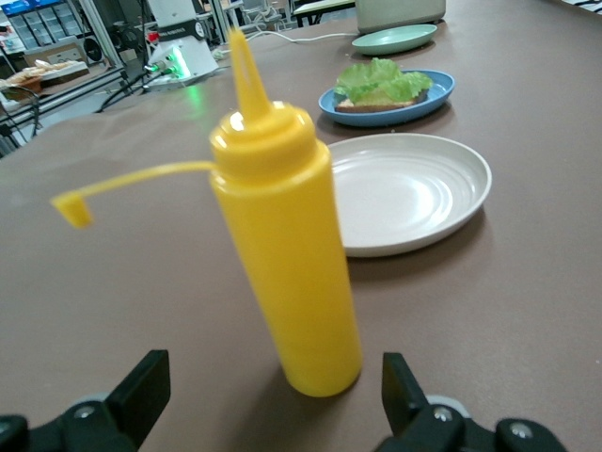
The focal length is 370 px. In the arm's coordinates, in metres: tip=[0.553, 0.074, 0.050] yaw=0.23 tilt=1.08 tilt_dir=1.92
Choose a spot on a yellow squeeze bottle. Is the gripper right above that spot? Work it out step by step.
Yellow squeeze bottle: at (270, 179)
Spot straight below the gripper: (303, 414)
Offset right in the picture ≈ 0.017 m, after correcting for the viewing angle (in raw pixels, the point is left of the landing spot)
Offset up in the picture ≈ 0.017 m
Picture right, in the arm's axes = (cos(yaw), sin(yaw)) = (cos(0.23), sin(0.23)) = (0.974, 0.228)
Picture up, in the arm's axes = (-sin(yaw), cos(yaw)) = (-0.228, 0.974)
Move = offset right × picture right + offset up × picture up = 0.017 × (0.974, 0.228) + 0.017 × (-0.228, 0.974) = (0.013, 0.020) m
Target = tip + move = (0.553, 0.074) + (0.013, 0.020) = (0.566, 0.094) m
Length of the move = √(0.013² + 0.020²) = 0.024 m
Lined up (within 0.02 m)? 0.024 ≥ 0.02, so no
